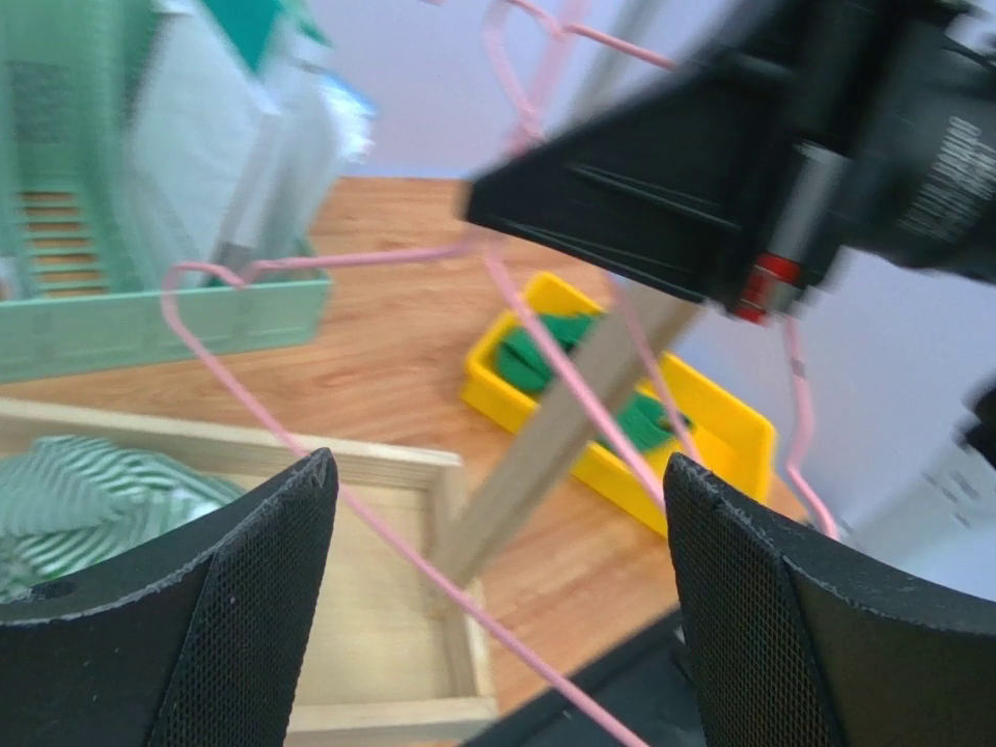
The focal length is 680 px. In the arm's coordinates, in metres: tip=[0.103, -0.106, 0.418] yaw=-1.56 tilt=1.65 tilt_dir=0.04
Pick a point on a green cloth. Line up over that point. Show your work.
Green cloth: pixel (24, 517)
Where the gripper would land: below the image
Gap right in the image ≈ -0.175 m
Gap up in the image ≈ 0.137 m
Image right, in the arm's axes = (cos(yaw), sin(yaw)) = (cos(-1.56), sin(-1.56)) = (0.011, -1.000)
Image up, in the arm's axes = (-sin(yaw), cos(yaw)) = (1.000, 0.011)
Move = gap right × image right + gap up × image up = -0.175 × (0.011, -1.000) + 0.137 × (1.000, 0.011) = (0.135, 0.177) m
Goal = tip + move = (0.103, -0.106) + (0.135, 0.177) = (0.238, 0.071) m
Length of the move = √(0.135² + 0.177²) = 0.223 m
Lined up to begin with (within 0.02 m)? 0.223 ≥ 0.02, so no
